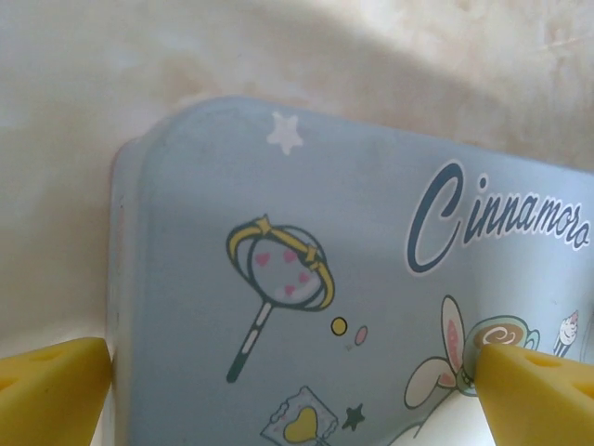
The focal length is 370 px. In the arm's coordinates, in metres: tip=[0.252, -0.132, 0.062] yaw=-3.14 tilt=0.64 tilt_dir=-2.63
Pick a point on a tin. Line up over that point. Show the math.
Tin: pixel (278, 280)
Going straight down, the gripper lands at: (294, 359)
Gap right in the image ≈ -0.013 m
Gap up in the image ≈ 0.027 m
Image right, in the arm's axes = (cos(yaw), sin(yaw)) = (cos(-3.14), sin(-3.14)) = (-1.000, -0.002)
Image up, in the arm's axes = (-sin(yaw), cos(yaw)) = (0.002, -1.000)
Move = gap right * image right + gap up * image up = -0.013 * (-1.000, -0.002) + 0.027 * (0.002, -1.000) = (0.013, -0.027) m
Target = tip + move = (0.252, -0.132) + (0.013, -0.027) = (0.265, -0.159) m
Distance to move = sqrt(0.013^2 + (-0.027)^2) = 0.030 m
Lined up before the move (within 0.02 m)? 0.030 >= 0.02, so no
